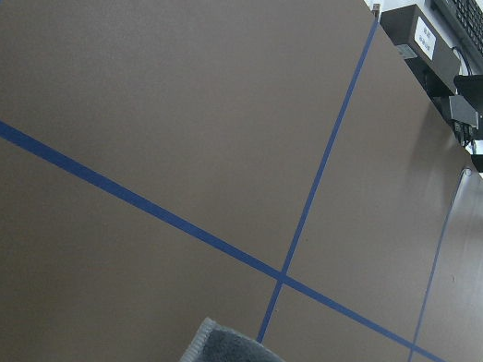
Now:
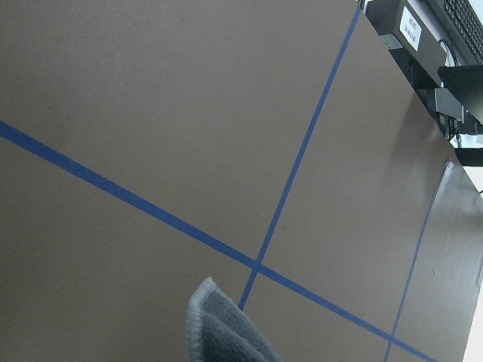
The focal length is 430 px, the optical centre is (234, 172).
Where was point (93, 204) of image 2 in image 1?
[128, 220]
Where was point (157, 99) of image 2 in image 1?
[186, 116]
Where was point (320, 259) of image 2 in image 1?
[342, 268]
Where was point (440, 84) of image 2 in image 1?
[455, 92]
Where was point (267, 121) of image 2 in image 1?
[289, 134]
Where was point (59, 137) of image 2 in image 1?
[96, 156]
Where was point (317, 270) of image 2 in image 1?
[339, 279]
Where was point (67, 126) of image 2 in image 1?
[103, 146]
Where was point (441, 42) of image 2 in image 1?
[454, 49]
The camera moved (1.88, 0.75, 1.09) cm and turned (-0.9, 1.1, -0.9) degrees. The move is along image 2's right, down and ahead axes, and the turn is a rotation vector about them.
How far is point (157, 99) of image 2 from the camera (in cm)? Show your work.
In image 1: (186, 116)
Lens distortion: small
With the camera's turn undone = (186, 116) rotated by (0.9, -1.1, 0.9) degrees = (178, 108)
Disparity in x = 178 − 157 = 21 px
Pixels from centre = 178 − 234 = -56 px
Depth = (focal length × move right − pixels from centre × move ahead) ÷ disparity = (430 × 1.88 − (-56) × 1.09) ÷ 21 = (808.4 − (-61.04)) ÷ 21 = 869.44 ÷ 21 = 41.4 cm
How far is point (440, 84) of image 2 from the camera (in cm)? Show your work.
In image 1: (455, 92)
Lens distortion: small
With the camera's turn undone = (455, 92) rotated by (0.9, -1.1, 0.9) degrees = (447, 89)
Disparity in x = 447 − 440 = 7 px, too small to triangulate
Depth ≈ 93.5 cm
